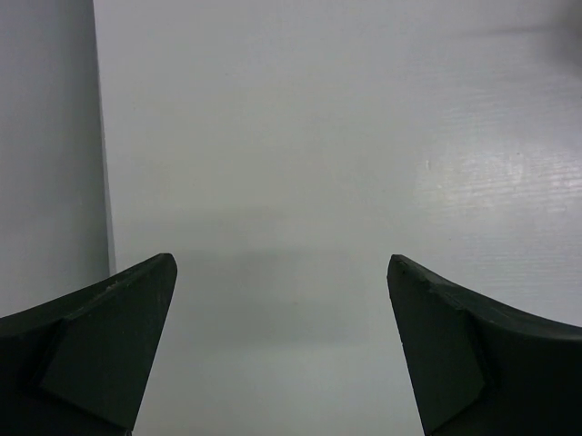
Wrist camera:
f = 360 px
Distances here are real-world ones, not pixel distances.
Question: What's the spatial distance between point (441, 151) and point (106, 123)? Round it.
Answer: Approximately 0.30 m.

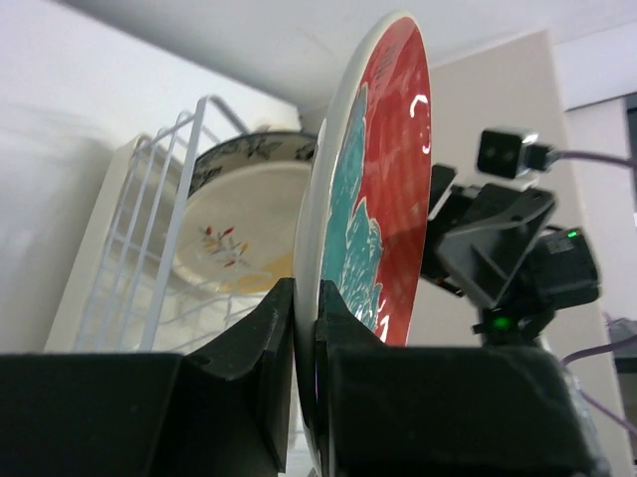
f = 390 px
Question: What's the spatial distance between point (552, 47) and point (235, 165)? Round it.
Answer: Approximately 0.78 m.

